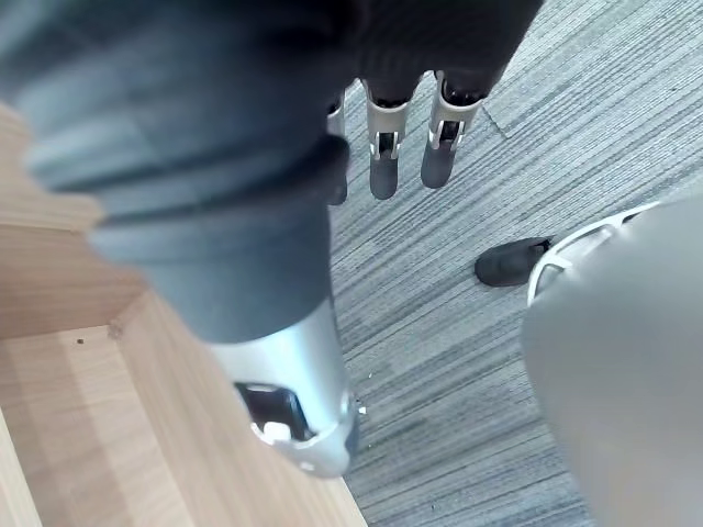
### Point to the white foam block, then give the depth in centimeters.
I can't find the white foam block in this picture.

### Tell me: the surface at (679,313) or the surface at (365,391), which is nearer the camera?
The surface at (679,313).

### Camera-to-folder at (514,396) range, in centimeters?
I'd need a view that shows the folder, and this one doesn't.

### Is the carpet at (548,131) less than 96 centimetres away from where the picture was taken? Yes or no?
Yes.

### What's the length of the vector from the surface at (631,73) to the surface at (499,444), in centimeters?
60.4 centimetres.

